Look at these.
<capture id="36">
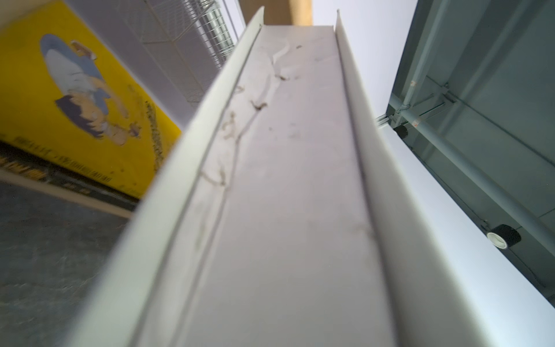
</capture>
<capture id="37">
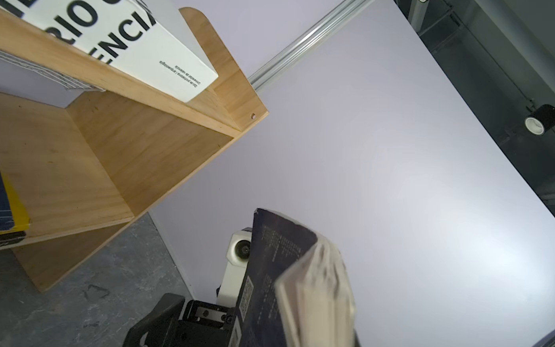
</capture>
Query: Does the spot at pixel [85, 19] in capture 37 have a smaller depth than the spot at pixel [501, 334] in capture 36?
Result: Yes
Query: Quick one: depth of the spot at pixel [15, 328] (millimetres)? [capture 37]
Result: 453 millimeters
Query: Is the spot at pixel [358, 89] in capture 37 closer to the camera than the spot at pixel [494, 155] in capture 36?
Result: Yes
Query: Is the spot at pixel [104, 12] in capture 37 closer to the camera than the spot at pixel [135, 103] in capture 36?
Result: Yes
